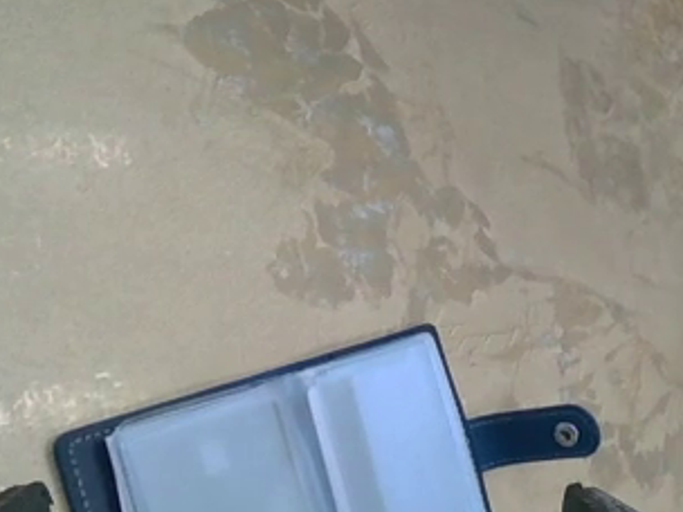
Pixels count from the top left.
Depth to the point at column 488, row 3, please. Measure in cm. 43.4 centimetres
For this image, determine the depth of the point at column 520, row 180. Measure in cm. 41.1 centimetres
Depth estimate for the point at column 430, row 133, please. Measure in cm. 37.5 centimetres
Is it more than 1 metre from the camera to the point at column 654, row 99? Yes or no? No
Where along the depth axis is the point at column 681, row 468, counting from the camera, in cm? 44.5 centimetres
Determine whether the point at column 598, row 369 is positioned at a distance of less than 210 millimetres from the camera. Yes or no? No
